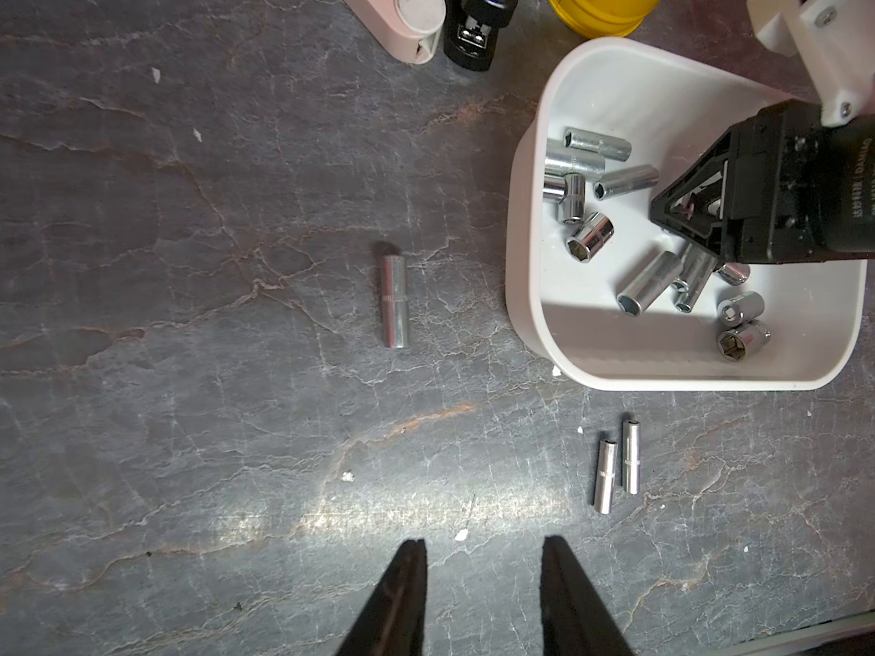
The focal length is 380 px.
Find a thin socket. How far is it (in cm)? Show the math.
Location: (659, 272)
Endpoints: (623, 310), (677, 256)
Size in the image = √((677 − 623)² + (310 − 256)²) = 76 px
Real size ≈ 5.2 cm
Depth = focal length × real size ÷ size in the image = 380 × 5.2 ÷ 76 = 26.0 cm
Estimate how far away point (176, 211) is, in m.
0.190
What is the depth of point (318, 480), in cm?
21.5
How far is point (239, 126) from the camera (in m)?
0.197
